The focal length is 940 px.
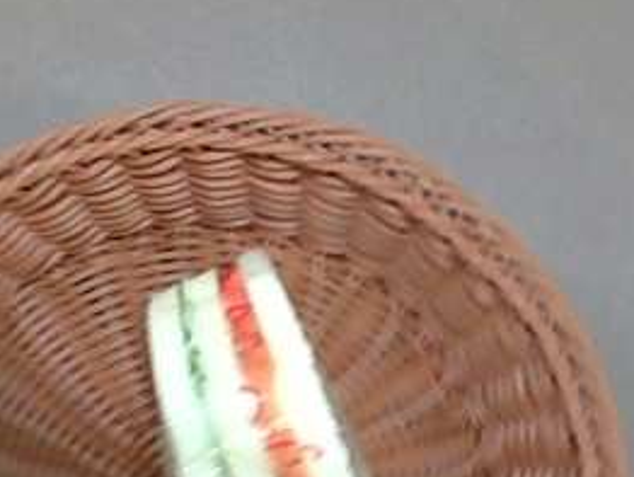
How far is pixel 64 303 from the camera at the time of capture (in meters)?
0.348

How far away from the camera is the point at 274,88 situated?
0.376 metres

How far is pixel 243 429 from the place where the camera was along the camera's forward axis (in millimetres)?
277

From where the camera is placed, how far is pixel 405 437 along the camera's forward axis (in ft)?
1.156

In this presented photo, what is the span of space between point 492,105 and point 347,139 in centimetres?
8.9

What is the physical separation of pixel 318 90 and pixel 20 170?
0.125m

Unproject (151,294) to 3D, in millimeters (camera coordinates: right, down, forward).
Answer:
(-62, 21, 350)

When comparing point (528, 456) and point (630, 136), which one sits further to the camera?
point (630, 136)

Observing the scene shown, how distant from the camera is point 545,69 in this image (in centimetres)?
38.8

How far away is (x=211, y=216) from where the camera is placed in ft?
1.148

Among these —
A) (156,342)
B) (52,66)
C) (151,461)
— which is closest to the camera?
(156,342)

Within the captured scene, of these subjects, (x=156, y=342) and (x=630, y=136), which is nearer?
(x=156, y=342)

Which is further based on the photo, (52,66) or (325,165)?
(52,66)

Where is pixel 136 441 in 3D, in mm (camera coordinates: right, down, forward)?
(-68, 76, 343)

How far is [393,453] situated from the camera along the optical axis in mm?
350

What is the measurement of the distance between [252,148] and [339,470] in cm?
11.1

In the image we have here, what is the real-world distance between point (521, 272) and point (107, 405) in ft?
0.515

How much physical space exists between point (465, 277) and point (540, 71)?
10.2 cm

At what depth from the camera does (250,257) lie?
0.326 metres

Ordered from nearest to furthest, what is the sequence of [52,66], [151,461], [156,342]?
[156,342]
[151,461]
[52,66]

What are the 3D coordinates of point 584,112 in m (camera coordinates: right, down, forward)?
(0.104, -0.048, 0.389)

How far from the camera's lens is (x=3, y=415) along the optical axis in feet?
1.131

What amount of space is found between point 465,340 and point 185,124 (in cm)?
12.8
